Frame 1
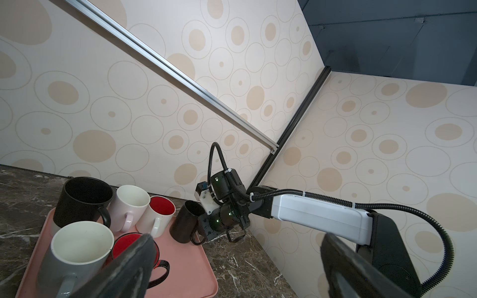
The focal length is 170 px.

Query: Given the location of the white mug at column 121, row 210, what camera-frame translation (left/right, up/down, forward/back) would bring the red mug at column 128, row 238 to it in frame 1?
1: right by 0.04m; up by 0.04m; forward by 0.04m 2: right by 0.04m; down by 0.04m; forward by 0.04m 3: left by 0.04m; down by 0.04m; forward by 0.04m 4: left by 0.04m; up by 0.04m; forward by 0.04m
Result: 4
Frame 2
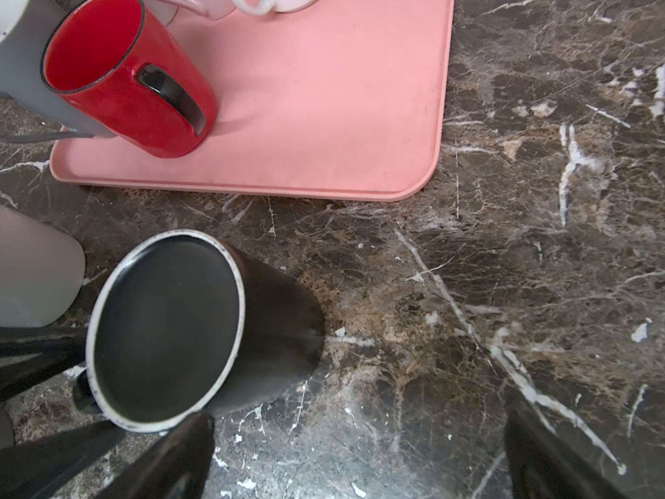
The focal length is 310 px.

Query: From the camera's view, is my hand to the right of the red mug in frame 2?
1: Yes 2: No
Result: 1
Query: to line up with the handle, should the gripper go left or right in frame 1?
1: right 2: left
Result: 2
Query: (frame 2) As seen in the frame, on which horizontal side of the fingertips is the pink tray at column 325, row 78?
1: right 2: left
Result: 2
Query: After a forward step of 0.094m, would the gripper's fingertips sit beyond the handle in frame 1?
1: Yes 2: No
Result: 2
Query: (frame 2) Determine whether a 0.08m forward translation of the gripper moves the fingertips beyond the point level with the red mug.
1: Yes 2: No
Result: 2
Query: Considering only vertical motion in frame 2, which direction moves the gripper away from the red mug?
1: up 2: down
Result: 2
